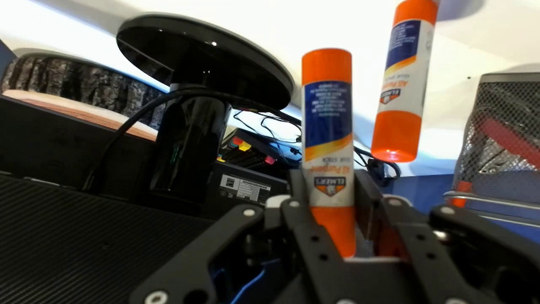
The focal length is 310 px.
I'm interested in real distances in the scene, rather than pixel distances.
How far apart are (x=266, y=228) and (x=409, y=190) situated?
0.607m

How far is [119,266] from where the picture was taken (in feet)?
0.991

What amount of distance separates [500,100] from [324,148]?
0.628 ft

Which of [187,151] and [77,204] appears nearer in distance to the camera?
[77,204]

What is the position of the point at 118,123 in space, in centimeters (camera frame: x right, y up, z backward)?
(-22.6, 4.6, -45.5)

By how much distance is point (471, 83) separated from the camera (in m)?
0.283

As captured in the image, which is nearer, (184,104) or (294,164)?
(184,104)

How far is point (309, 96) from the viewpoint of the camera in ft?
0.510

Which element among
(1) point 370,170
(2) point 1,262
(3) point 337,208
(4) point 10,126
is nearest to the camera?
(3) point 337,208

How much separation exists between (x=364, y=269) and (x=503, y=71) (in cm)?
25.3

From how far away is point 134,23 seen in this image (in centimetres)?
30.1

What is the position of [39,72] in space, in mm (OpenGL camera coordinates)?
(-332, 116, -441)

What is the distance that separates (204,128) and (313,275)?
30.3cm

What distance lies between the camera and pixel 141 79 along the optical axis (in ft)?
1.576

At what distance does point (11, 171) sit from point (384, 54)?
369mm

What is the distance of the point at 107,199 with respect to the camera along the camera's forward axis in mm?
303

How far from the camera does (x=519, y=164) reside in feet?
0.758

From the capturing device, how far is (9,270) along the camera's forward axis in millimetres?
266

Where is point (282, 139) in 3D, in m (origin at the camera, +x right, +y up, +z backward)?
(0.020, 0.029, -0.623)

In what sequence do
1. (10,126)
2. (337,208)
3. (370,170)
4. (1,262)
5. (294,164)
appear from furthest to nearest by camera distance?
(294,164)
(370,170)
(10,126)
(1,262)
(337,208)

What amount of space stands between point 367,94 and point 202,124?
19.3 cm

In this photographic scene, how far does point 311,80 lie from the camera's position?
0.155m
